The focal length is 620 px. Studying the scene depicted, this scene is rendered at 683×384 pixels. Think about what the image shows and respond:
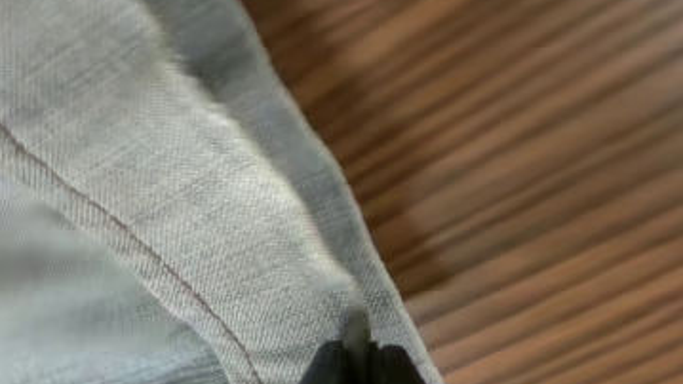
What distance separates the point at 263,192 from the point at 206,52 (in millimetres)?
27

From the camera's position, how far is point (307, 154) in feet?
0.344

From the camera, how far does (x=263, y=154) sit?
10.5 cm

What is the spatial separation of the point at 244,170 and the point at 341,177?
0.055ft

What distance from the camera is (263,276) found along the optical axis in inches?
4.75

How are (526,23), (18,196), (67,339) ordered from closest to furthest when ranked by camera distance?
1. (526,23)
2. (18,196)
3. (67,339)

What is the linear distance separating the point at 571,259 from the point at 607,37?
0.148 feet

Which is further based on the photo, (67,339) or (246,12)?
(67,339)

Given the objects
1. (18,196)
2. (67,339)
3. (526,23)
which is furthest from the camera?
(67,339)

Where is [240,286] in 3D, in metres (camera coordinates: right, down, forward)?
(-0.019, 0.018, 0.123)

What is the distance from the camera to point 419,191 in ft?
0.358

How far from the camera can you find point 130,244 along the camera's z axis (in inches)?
4.61

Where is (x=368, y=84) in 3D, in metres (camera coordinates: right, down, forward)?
(0.004, -0.017, 0.097)

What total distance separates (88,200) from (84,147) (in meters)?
0.011

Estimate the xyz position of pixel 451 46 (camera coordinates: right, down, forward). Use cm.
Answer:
(1.7, -2.2, 9.3)

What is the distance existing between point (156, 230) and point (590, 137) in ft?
0.258

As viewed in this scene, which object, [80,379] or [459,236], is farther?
[80,379]

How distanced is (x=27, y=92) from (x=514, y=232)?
87mm

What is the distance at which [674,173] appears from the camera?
0.106 m

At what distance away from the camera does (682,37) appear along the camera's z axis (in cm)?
9.1

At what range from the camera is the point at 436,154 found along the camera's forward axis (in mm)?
104

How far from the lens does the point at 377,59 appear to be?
9.5 cm

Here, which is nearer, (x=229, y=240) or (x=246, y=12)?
(x=246, y=12)
